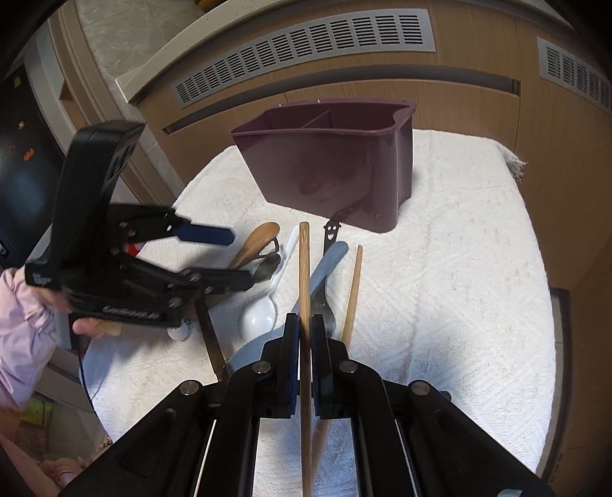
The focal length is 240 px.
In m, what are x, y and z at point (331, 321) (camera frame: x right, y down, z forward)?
(0.020, 0.047, 0.173)

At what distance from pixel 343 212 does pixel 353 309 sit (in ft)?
0.316

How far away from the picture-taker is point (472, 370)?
11.9 cm

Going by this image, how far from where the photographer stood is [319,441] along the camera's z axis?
0.122 meters

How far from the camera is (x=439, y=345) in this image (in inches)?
5.47

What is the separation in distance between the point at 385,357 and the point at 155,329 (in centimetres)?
23.8

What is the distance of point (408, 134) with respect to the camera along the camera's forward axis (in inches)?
6.88

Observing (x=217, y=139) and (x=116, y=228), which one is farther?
(x=217, y=139)

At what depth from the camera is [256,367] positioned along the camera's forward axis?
3.11 inches

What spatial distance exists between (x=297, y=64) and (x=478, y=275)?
1.404ft

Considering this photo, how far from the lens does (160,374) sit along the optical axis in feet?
0.605

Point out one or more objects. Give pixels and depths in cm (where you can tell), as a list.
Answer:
- dark maroon caddy [333, 164]: 18.2 cm
- smiley cut-out [330, 233]: 23.5 cm
- white cloth [459, 287]: 15.9 cm
- wooden chopstick [304, 268]: 14.3 cm
- grey ladle [329, 260]: 20.5 cm
- pink sleeve [23, 325]

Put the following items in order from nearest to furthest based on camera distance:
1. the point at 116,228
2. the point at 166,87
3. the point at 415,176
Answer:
the point at 116,228, the point at 415,176, the point at 166,87

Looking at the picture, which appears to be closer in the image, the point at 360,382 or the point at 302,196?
the point at 360,382

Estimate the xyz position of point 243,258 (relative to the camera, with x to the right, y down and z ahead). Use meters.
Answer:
(-0.065, 0.000, 0.243)

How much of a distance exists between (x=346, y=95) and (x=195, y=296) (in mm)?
404

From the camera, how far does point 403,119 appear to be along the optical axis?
0.476 ft

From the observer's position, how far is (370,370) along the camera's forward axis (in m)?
0.076
